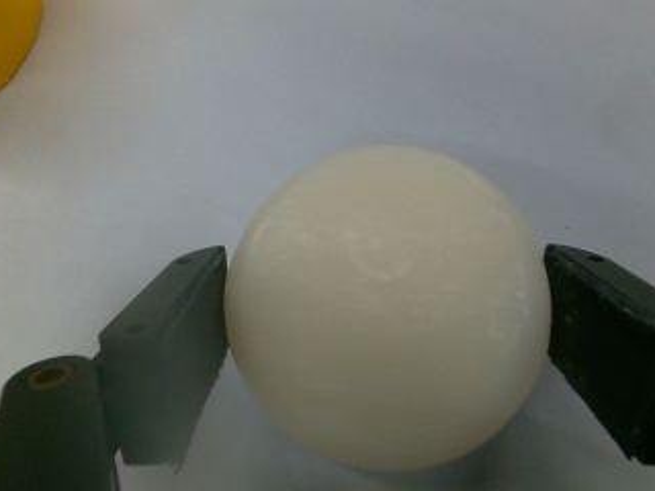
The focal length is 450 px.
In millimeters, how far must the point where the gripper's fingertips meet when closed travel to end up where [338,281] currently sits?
41

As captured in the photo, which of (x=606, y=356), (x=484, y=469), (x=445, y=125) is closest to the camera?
(x=606, y=356)

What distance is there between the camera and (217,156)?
13.7 cm

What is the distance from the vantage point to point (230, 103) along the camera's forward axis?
0.463 feet

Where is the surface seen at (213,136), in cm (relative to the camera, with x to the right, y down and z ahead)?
(-3.5, -3.4, 13.9)

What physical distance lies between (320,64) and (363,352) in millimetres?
102

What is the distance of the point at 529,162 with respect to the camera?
125 millimetres

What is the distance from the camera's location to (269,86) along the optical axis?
0.462 feet

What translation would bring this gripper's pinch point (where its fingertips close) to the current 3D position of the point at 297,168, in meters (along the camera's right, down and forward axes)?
(-0.022, -0.029, 0.021)

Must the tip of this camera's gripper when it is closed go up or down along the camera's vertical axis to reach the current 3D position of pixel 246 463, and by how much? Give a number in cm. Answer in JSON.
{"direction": "down", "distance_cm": 5.0}

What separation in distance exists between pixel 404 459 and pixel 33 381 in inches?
2.21

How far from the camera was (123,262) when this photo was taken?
0.13m

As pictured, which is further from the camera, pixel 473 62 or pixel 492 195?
pixel 473 62

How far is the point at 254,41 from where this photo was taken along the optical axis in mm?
145

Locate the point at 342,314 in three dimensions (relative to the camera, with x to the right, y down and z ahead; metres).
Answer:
(0.003, 0.011, 0.072)

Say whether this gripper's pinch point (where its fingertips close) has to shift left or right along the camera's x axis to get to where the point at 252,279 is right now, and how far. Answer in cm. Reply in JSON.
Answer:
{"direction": "left", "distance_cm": 2.6}

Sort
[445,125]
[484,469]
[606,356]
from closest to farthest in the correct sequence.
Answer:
1. [606,356]
2. [484,469]
3. [445,125]

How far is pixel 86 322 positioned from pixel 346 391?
9.2 centimetres

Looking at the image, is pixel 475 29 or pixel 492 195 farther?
pixel 475 29

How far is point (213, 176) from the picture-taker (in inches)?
5.34

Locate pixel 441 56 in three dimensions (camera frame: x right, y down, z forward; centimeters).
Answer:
(3.5, -5.9, 13.6)

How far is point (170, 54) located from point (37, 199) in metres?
0.06

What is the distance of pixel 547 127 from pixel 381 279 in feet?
0.29

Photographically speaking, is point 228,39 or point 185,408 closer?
point 185,408

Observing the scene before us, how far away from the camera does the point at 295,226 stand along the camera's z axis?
3.02 inches

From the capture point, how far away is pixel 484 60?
13.4 cm

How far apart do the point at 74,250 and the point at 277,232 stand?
0.09m
